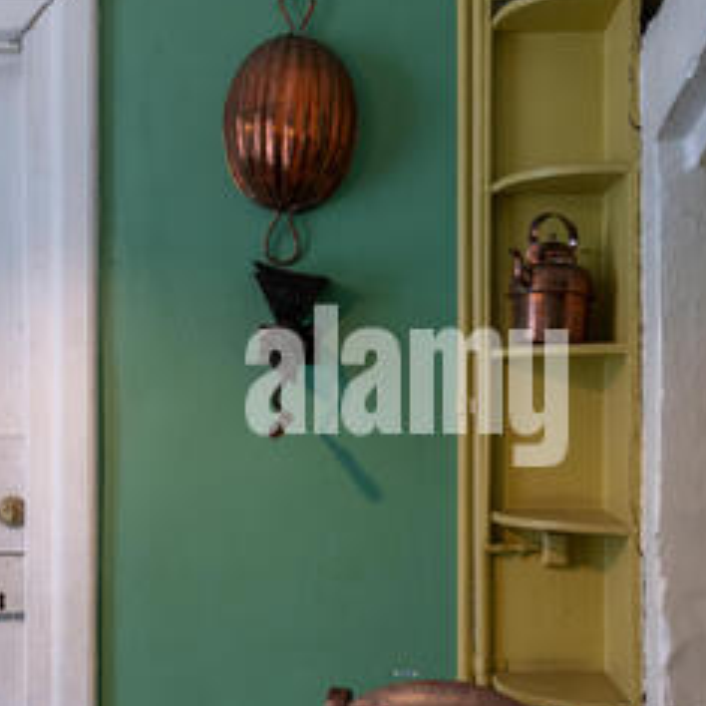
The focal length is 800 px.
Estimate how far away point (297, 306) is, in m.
1.49
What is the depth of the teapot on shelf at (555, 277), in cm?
137.8
